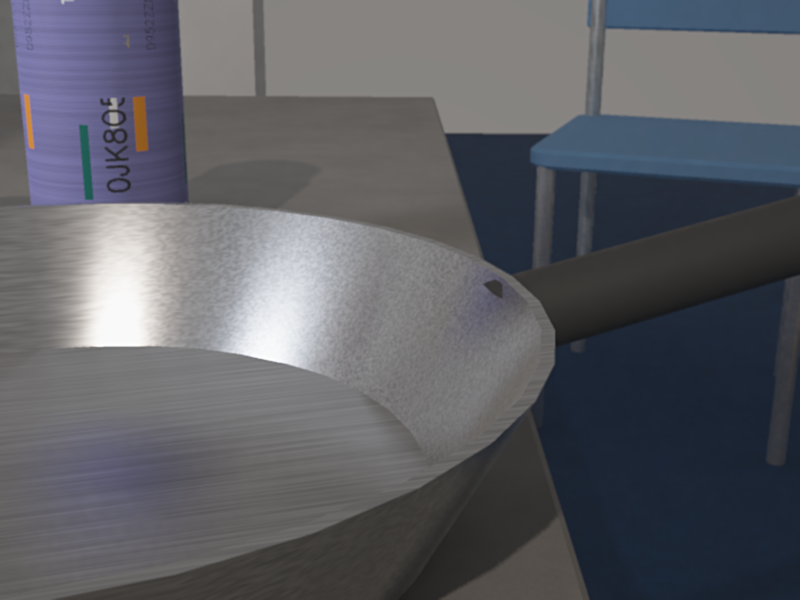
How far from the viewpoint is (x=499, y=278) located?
28.3cm

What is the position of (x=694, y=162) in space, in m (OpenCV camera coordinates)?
(0.425, -0.199, 1.571)

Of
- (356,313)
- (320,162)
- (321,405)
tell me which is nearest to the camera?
(321,405)

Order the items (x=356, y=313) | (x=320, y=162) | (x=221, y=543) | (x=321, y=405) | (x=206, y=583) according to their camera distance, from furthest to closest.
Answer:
1. (x=320, y=162)
2. (x=356, y=313)
3. (x=321, y=405)
4. (x=221, y=543)
5. (x=206, y=583)

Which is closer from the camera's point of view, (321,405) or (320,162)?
(321,405)

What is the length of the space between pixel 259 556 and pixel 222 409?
0.150 meters

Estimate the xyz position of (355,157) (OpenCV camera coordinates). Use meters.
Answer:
(-0.029, -0.092, 0.699)

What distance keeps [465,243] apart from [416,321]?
0.634 feet

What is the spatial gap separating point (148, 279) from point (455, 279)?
0.111 m

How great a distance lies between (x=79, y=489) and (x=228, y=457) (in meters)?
0.037

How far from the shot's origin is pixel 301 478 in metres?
0.263

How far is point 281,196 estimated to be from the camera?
1.926ft

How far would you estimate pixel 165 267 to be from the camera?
1.164ft

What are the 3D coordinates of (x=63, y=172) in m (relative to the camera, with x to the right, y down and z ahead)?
(-0.125, -0.047, 0.404)

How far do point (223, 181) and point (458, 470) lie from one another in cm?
46.5

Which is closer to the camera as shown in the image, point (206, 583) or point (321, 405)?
point (206, 583)

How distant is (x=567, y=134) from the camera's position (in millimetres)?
1780

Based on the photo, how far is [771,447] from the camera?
1659 mm

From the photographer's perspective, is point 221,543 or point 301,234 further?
point 301,234

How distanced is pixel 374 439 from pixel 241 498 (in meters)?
0.044

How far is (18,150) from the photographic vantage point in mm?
713

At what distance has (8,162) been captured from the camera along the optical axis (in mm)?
673

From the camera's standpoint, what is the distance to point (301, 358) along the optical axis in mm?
333
